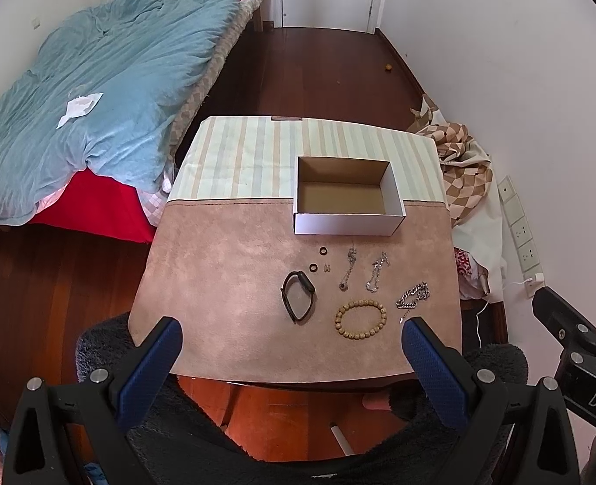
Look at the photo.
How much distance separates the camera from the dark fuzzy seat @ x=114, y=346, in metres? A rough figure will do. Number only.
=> 0.33
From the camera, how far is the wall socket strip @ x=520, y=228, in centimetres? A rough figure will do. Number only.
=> 70
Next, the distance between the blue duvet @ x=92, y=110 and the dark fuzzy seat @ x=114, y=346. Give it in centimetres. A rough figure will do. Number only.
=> 48
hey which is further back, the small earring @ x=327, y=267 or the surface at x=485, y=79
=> surface at x=485, y=79
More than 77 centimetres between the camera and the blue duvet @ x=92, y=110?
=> No.
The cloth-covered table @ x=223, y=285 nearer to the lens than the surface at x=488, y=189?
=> Yes.
